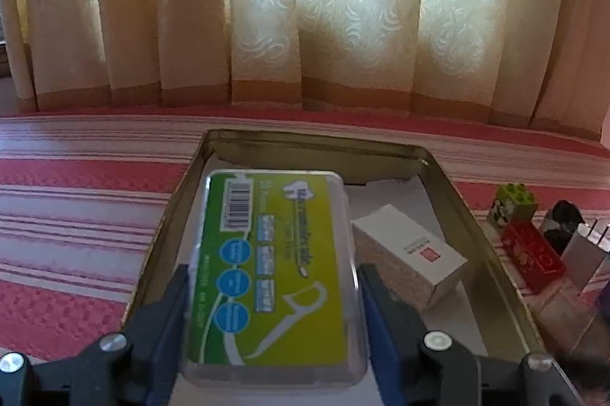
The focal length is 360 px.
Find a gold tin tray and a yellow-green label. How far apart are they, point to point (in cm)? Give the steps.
Gold tin tray: at (507, 327), depth ≈ 15.6 cm
Yellow-green label: at (267, 292), depth ≈ 9.9 cm
Offset in the image plane ≈ 13.8 cm
Depth offset = 15.6 − 9.9 = 5.7 cm
Straight-line distance = √(offset in the image plane² + depth offset²) = √(13.8² + 5.7²) = 14.9 cm
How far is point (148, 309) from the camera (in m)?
0.091
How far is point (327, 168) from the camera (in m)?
0.314
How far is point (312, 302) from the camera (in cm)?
9.7
